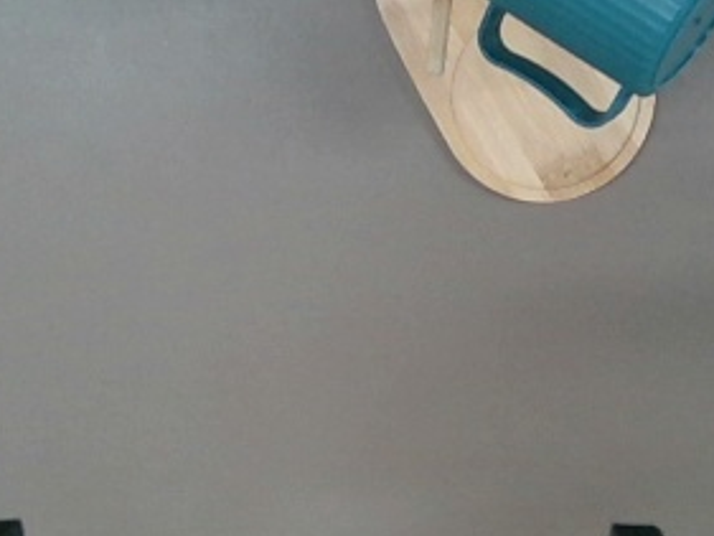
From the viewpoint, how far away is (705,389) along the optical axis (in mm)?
657

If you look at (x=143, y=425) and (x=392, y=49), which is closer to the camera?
(x=392, y=49)

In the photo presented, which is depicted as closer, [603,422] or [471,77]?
[471,77]

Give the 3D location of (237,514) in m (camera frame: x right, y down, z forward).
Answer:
(-0.083, 0.171, 0.698)

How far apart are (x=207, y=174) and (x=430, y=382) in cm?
20.4

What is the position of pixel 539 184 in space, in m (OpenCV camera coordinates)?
(0.118, -0.054, 0.629)

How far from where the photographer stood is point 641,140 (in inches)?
24.32

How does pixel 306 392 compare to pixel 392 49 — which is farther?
pixel 306 392

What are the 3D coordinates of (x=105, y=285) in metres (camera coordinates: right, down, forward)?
(-0.170, 0.011, 0.671)

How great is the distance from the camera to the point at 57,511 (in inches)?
27.81

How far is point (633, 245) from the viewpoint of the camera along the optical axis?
0.64 m

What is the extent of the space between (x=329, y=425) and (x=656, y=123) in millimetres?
296

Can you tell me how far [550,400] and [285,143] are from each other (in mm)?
246

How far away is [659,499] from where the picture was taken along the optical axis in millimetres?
674

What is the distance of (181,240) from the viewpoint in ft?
2.17

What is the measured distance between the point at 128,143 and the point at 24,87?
0.256ft

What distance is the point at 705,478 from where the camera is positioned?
26.34 inches

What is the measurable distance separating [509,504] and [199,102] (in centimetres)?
34.3

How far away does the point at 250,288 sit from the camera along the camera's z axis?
66.5 cm

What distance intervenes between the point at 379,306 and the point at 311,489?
13.8 centimetres

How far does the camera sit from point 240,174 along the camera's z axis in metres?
0.65
